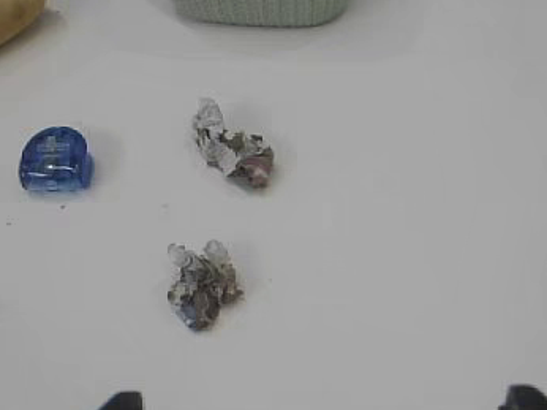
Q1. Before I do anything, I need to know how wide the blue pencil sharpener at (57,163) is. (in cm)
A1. About 3.8 cm across.

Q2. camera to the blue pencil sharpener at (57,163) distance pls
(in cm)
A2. 43.6 cm, roughly.

